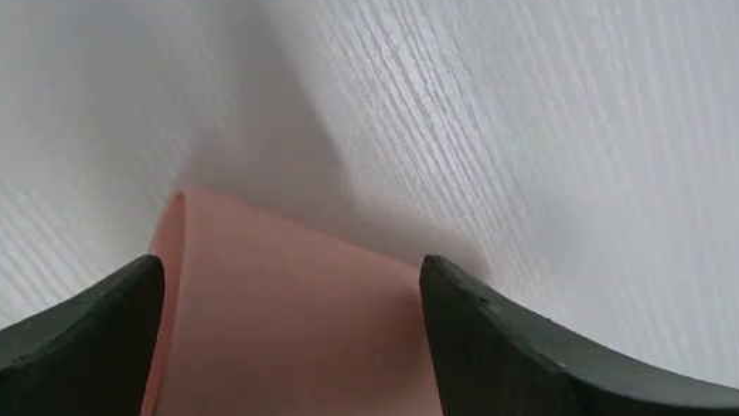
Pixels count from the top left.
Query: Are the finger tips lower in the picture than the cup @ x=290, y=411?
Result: no
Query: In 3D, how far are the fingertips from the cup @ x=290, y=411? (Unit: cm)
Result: 3.8 cm
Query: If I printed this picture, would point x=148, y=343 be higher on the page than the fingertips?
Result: no
